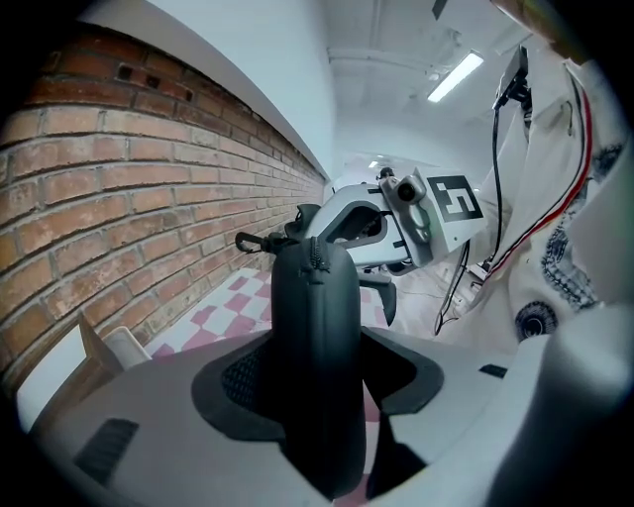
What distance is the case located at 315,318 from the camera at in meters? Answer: 0.076
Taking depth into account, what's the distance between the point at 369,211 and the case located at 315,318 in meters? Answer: 0.120
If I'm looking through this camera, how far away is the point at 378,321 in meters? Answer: 0.427
